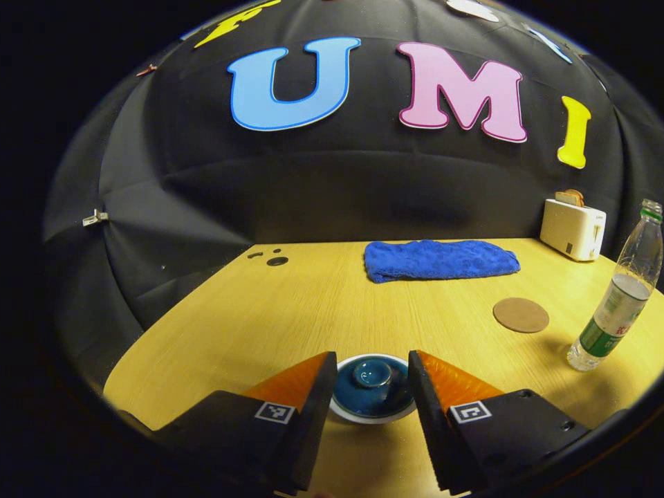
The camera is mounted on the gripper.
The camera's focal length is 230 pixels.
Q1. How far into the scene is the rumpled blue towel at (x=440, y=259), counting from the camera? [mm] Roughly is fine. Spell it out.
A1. four hundred two millimetres

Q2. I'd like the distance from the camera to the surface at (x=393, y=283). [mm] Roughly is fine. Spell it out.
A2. three hundred eighty-five millimetres

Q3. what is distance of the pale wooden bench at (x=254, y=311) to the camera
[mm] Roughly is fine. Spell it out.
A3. three hundred forty-one millimetres

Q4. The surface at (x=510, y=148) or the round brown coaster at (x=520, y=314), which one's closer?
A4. the round brown coaster at (x=520, y=314)

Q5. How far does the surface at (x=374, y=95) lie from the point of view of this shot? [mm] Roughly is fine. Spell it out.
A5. three hundred eighty-six millimetres

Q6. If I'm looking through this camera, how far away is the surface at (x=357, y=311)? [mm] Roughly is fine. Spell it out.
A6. three hundred nineteen millimetres

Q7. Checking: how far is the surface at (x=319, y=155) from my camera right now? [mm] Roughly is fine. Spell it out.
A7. four hundred seventy-nine millimetres

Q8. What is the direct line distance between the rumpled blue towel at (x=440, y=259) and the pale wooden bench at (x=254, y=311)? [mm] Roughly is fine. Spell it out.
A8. three hundred sixty-four millimetres

